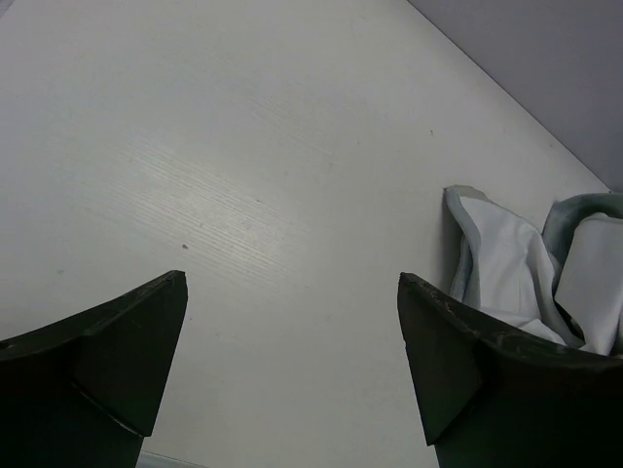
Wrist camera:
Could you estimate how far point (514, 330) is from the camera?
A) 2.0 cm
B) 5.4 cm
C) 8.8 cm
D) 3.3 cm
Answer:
C)
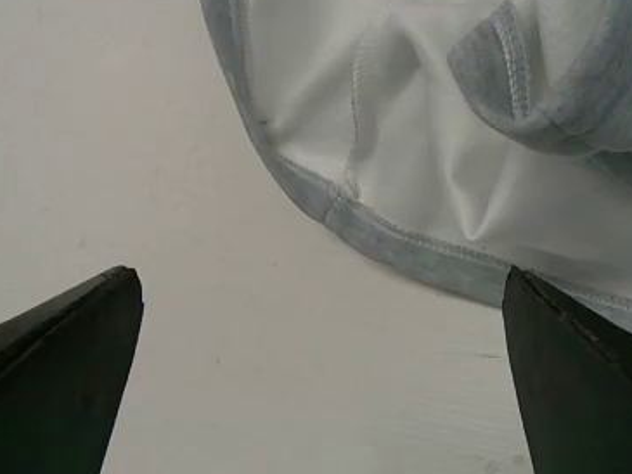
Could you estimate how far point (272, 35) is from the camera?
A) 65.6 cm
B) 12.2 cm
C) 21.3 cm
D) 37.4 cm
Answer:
D)
